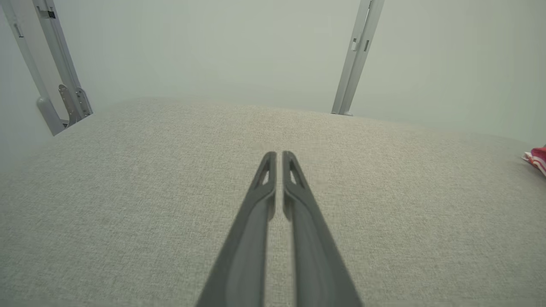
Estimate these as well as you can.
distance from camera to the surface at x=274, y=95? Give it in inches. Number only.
27.9

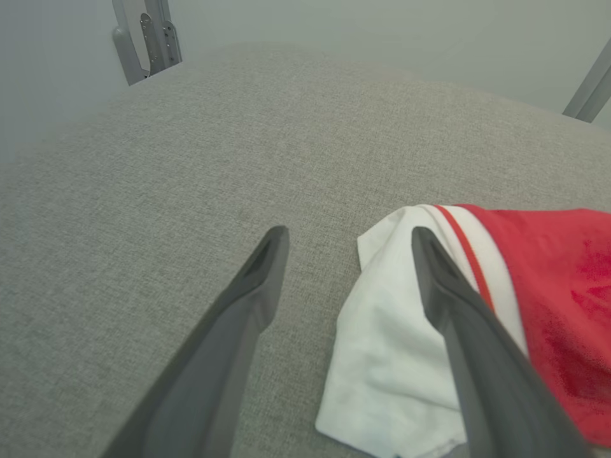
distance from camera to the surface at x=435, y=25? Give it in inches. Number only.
22.7

